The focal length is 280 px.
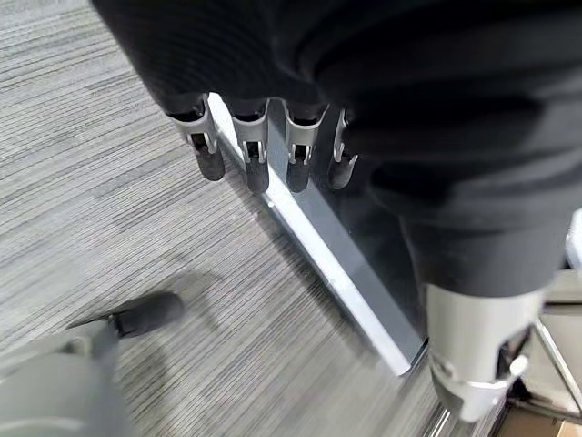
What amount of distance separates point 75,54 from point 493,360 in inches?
29.33

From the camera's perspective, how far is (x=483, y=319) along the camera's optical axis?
6.5 centimetres

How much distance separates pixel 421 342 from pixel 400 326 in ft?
0.189

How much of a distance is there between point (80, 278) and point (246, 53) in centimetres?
57.3

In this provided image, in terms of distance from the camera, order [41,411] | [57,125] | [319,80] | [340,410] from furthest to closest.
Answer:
[340,410] > [57,125] > [41,411] > [319,80]

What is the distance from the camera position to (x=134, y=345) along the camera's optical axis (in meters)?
0.513

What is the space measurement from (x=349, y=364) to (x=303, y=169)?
0.588 m

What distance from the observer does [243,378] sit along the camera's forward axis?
57.0 centimetres

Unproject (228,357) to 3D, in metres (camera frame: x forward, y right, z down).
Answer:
(0.566, -0.136, 0.243)

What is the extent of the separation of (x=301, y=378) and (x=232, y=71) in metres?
0.640

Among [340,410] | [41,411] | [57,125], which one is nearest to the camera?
[41,411]

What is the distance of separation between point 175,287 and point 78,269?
0.158 metres

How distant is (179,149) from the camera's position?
0.571m

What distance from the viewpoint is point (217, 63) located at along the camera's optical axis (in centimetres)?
6.7

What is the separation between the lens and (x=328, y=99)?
2.50 inches

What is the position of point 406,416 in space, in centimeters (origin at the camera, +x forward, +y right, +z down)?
(67.8, 25.8, 43.1)

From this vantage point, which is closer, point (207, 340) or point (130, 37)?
point (130, 37)

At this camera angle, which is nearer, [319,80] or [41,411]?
[319,80]

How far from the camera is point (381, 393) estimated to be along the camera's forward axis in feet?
2.173

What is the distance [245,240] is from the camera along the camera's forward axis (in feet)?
1.985

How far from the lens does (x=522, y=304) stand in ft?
0.198

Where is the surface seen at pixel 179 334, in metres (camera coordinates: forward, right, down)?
(0.541, -0.223, 0.189)
